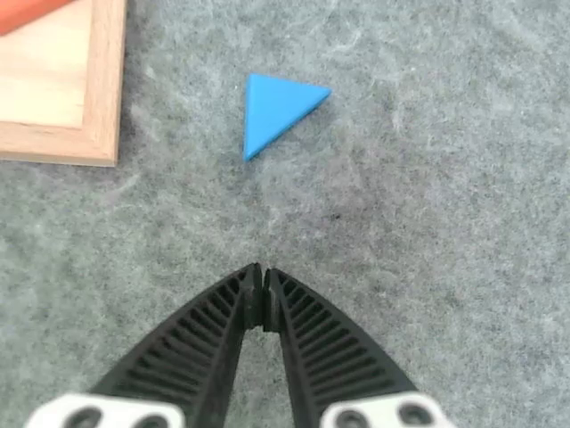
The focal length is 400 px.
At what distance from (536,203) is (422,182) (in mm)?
67

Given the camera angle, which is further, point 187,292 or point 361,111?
point 361,111

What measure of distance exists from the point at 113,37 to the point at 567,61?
0.240 m

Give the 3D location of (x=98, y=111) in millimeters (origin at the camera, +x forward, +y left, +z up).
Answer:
(143, 64, 35)

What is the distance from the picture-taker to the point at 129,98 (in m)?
0.155

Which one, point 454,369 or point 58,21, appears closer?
point 58,21

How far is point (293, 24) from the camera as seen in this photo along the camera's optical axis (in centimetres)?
18.0

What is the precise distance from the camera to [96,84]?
0.145 m

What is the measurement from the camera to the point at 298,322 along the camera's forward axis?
0.109 m

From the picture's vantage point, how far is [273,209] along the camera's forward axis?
0.538ft

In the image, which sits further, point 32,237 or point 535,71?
point 535,71

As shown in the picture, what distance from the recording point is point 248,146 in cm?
15.9

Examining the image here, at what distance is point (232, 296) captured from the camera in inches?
4.73

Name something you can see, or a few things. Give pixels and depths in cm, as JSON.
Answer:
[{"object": "blue triangle", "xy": [274, 107], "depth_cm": 16.4}]

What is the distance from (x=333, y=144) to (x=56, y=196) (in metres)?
0.109

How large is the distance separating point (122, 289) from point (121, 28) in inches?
3.76

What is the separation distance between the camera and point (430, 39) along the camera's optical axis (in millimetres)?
201

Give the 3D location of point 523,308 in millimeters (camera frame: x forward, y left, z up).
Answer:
(193, -115, -47)
